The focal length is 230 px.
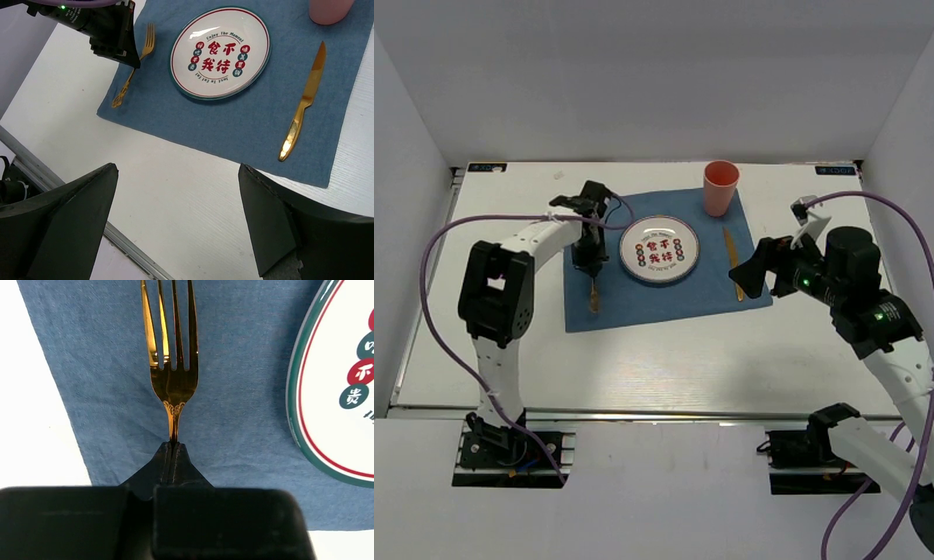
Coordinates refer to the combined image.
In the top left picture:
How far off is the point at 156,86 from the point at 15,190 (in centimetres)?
39.6

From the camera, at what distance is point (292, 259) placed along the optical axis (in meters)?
0.075

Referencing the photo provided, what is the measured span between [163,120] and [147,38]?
0.679 feet

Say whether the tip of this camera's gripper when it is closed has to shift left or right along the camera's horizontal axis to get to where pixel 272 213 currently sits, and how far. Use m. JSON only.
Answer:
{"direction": "right", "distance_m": 0.041}

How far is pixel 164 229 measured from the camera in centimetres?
41.0

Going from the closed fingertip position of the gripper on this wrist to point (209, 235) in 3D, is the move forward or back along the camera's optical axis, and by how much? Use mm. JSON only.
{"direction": "forward", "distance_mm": 229}

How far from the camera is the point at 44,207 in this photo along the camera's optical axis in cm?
7.6

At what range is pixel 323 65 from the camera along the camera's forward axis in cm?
37.3

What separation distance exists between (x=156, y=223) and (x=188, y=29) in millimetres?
395

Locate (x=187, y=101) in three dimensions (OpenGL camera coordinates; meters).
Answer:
(0.001, 0.082, -0.452)

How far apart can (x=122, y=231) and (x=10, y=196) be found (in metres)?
0.274

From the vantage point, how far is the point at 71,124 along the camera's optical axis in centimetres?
56.3

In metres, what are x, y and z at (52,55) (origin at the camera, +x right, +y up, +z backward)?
(-0.394, 0.257, -0.661)

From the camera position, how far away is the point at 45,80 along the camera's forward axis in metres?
0.644

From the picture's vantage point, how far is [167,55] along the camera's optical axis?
19.63 inches

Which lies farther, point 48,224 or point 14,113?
point 14,113

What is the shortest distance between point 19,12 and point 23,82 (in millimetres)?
197

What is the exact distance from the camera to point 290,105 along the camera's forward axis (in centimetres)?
37.7

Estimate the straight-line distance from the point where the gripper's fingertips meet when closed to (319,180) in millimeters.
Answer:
277

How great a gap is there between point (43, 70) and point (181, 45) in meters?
0.447

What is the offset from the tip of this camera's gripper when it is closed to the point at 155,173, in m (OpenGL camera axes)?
(-0.056, -0.043, -0.295)

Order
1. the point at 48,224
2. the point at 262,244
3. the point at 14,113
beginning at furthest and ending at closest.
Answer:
the point at 14,113
the point at 262,244
the point at 48,224

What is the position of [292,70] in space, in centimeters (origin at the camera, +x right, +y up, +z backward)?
(17.9, 12.5, -38.9)

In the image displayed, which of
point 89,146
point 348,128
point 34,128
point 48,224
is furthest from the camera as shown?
point 34,128

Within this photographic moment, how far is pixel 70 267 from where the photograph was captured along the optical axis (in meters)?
0.091

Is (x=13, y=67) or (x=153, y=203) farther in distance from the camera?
(x=13, y=67)

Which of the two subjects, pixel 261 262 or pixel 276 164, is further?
pixel 276 164
